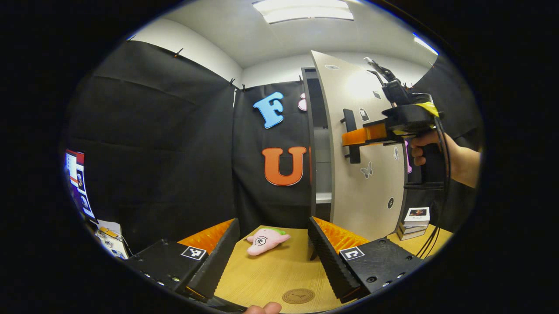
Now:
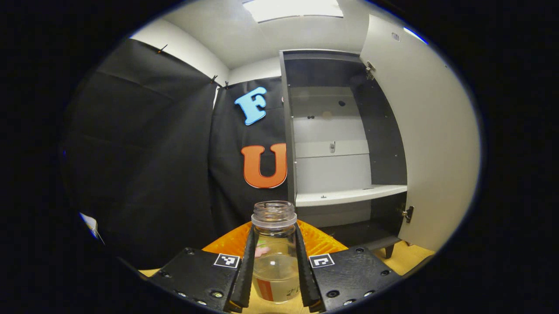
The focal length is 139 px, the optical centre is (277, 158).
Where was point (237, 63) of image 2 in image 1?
[250, 62]
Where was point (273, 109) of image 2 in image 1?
[290, 114]
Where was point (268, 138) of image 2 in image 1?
[286, 140]
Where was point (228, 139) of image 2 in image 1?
[249, 141]
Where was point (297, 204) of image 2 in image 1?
[317, 201]
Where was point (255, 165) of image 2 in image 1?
[275, 165]
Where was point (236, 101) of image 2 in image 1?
[255, 105]
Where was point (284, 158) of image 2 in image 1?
[300, 159]
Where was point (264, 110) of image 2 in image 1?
[282, 114]
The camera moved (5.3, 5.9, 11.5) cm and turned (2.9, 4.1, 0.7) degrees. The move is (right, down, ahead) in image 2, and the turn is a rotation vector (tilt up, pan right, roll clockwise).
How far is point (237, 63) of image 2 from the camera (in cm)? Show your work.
Match in image 1: (250, 62)
Lens distortion: too large to triangulate
Estimated depth ≈ 179.0 cm
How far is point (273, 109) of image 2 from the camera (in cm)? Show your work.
Match in image 1: (290, 114)
Lens distortion: too large to triangulate
Estimated depth ≈ 93.6 cm
